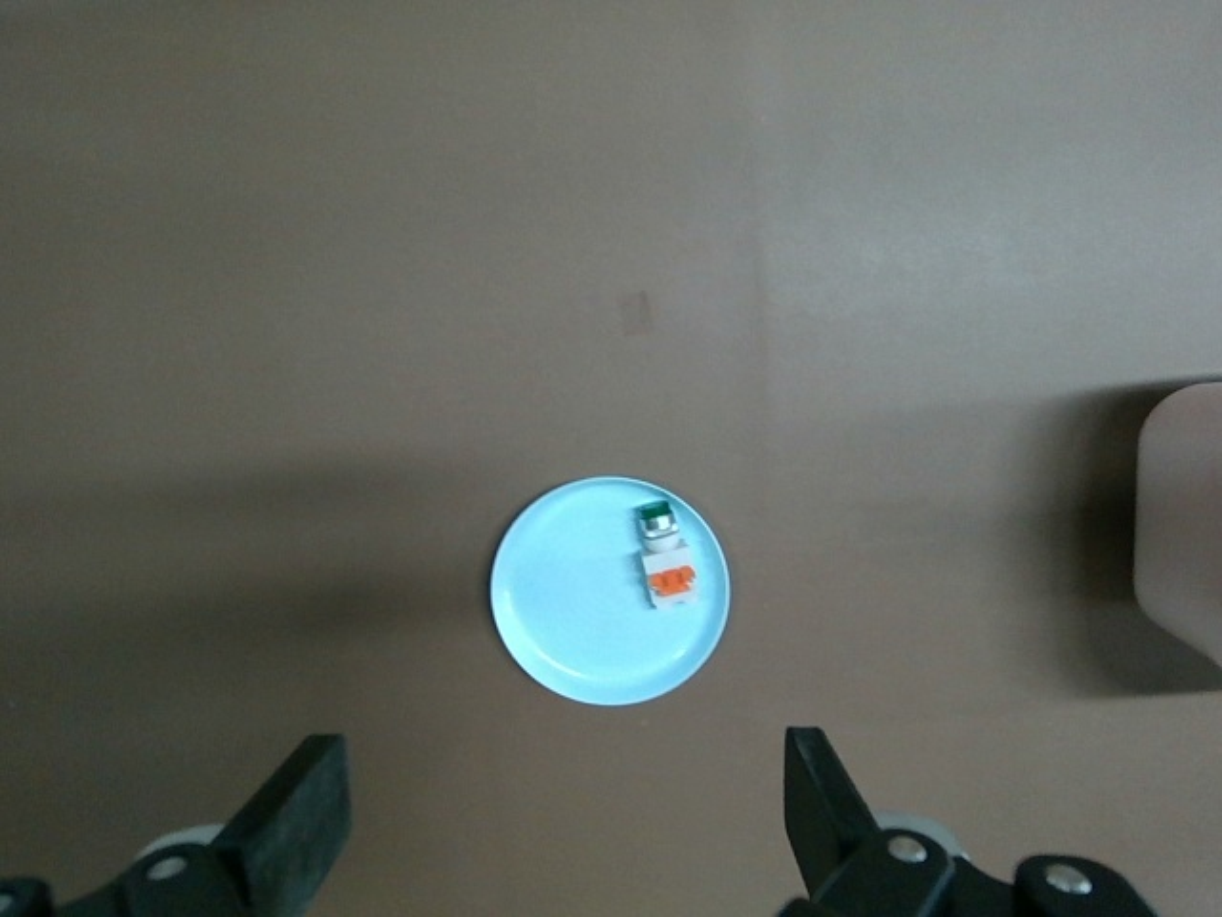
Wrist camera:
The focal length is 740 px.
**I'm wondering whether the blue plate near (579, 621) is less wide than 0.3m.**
yes

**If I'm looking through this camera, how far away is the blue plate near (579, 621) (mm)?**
Somewhere near 590mm.

